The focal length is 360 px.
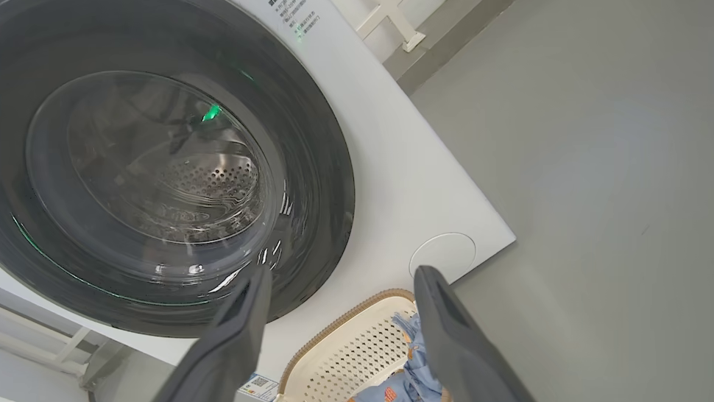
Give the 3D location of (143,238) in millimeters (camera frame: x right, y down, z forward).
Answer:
(-304, 53, 491)

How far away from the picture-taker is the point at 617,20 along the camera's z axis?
0.749 metres

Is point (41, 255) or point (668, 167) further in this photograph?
point (668, 167)

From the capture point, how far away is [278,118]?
14.86 inches

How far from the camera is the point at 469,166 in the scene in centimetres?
77.8

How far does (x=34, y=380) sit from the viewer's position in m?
1.286

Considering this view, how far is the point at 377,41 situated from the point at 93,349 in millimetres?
1707

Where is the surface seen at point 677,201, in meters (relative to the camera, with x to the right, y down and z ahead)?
(0.397, 0.001, 0.468)

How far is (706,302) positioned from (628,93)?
14.90 inches

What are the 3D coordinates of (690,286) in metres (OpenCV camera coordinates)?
(0.361, 0.093, 0.404)

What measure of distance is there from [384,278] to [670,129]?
0.459m

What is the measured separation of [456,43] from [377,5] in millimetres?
265

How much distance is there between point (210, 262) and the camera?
0.507 metres

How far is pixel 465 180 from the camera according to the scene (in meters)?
0.489

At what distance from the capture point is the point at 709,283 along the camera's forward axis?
1.292 feet

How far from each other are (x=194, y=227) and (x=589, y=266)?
53.9 cm

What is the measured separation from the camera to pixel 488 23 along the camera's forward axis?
111.2 centimetres

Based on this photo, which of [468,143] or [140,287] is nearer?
[140,287]

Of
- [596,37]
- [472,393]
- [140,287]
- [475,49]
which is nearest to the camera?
[472,393]

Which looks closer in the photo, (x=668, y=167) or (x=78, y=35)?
(x=78, y=35)

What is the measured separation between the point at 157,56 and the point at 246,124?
0.109 m

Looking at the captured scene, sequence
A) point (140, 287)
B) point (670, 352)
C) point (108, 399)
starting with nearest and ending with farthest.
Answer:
point (670, 352) → point (140, 287) → point (108, 399)

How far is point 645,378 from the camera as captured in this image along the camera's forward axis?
0.379 meters
